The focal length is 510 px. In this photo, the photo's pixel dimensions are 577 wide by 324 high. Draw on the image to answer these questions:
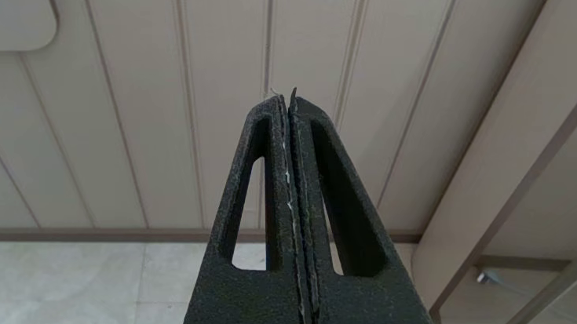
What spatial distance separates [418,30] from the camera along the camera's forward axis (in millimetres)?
691

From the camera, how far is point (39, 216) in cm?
99.3

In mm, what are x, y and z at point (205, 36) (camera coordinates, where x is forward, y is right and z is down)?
(670, -112, -169)

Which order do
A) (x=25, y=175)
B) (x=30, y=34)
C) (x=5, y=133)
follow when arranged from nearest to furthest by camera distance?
1. (x=30, y=34)
2. (x=5, y=133)
3. (x=25, y=175)

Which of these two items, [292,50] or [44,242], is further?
[44,242]

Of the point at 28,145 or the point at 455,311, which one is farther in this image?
the point at 455,311

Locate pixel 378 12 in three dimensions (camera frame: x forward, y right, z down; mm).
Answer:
(662, 115, -193)

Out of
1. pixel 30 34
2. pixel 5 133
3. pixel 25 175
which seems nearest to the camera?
pixel 30 34

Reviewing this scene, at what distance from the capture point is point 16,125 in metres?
0.777

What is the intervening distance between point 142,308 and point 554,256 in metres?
0.866

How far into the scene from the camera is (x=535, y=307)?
687 millimetres

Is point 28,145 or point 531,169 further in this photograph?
point 28,145

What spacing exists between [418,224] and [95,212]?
660 mm

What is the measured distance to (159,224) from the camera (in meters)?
1.046

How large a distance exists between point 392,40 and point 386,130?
190 millimetres

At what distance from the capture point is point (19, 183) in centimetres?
90.1

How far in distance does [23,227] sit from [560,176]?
1022 millimetres

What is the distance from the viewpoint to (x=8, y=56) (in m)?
0.663

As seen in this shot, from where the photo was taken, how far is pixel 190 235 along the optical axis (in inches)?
42.44

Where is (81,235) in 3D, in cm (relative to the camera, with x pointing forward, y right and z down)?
(105.8, -44.0, 15.6)

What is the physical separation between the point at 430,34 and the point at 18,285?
0.898 meters

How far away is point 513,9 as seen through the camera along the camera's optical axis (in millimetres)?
672

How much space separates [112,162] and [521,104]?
2.101 feet
